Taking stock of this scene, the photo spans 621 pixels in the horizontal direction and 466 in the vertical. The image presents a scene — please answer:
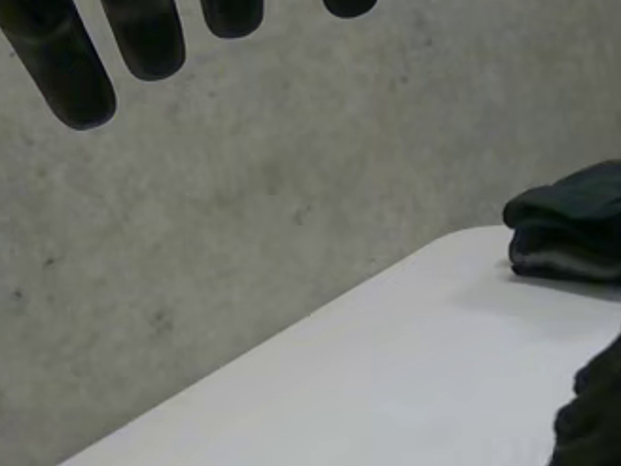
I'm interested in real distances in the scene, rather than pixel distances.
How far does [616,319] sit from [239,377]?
355 mm

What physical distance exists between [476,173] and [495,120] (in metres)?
0.09

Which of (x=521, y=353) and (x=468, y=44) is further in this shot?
(x=468, y=44)

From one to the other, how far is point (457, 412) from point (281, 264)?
14.88 inches

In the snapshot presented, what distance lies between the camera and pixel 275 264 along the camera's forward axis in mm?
829

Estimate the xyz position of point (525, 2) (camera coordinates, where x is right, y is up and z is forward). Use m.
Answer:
(0.330, 0.352, 1.144)

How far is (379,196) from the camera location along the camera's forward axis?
0.93m

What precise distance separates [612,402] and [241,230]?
23.76 inches

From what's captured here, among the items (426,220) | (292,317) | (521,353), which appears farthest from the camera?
(426,220)

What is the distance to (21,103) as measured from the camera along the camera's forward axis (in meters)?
0.68

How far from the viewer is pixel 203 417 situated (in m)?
0.65

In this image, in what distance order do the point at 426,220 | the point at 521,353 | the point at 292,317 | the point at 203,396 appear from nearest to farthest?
the point at 521,353
the point at 203,396
the point at 292,317
the point at 426,220

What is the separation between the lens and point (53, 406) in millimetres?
673

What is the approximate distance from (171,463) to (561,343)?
1.026 feet

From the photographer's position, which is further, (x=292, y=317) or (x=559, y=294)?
(x=292, y=317)

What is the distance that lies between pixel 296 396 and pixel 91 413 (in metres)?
0.21

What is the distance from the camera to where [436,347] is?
0.61m

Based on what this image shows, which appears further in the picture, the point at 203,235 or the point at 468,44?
the point at 468,44

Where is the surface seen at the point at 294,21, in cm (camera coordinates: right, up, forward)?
(-1.7, 23.8, 86.7)

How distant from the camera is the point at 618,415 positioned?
0.22 meters

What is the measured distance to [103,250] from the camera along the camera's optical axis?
27.98 inches

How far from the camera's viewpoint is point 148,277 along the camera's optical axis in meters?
0.74

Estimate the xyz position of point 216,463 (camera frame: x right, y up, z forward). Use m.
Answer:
(-0.069, -0.171, 0.545)
